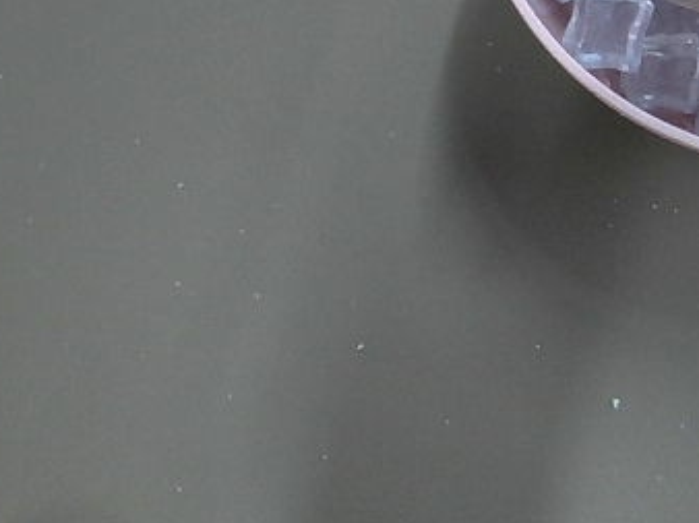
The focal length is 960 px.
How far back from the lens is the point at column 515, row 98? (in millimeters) The point at column 515, row 98 sits about 367 mm away.
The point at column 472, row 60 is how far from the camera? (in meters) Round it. 0.37 m.
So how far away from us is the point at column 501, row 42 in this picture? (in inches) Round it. Maybe 15 in.
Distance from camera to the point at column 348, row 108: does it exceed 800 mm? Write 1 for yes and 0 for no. 0
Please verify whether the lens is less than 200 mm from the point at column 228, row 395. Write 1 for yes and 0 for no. 0
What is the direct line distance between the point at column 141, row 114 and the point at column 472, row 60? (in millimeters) About 138 mm, straight-line.
